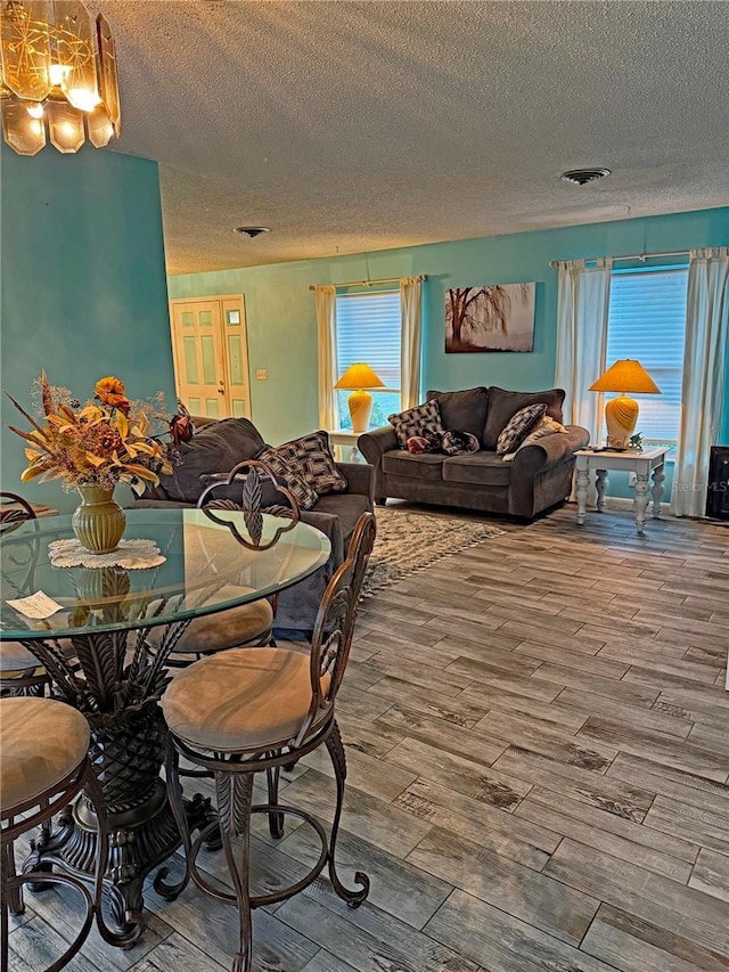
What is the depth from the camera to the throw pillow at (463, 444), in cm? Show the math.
Edge pixels: (441, 443), (479, 443)
Physical span parallel to the image plane ≈ 34.4 cm
Apparent span = 479 − 441 = 38 px
Focal length ≈ 650 px
Distance from the camera = focal length × physical span ÷ apparent span = 650 × 34.4 ÷ 38 = 588.4 cm
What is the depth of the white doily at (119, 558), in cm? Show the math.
Edge pixels: (48, 556), (165, 557)
Physical span parallel to the image plane ≈ 34.0 cm
Apparent span = √((165 − 48)² + (557 − 556)²) = 117 px
Distance from the camera = focal length × physical span ÷ apparent span = 650 × 34.0 ÷ 117 = 188.9 cm
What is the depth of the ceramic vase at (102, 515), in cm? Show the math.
Edge pixels: (98, 485), (98, 554)
Physical span parallel to the image plane ≈ 19.9 cm
Apparent span = 554 − 485 = 69 px
Distance from the camera = focal length × physical span ÷ apparent span = 650 × 19.9 ÷ 69 = 187.5 cm
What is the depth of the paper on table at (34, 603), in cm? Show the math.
Edge pixels: (6, 601), (62, 609)
Physical span parallel to the image plane ≈ 13.0 cm
Apparent span = √((62 − 6)² + (609 − 601)²) = 57 px
Distance from the camera = focal length × physical span ÷ apparent span = 650 × 13.0 ÷ 57 = 148.2 cm
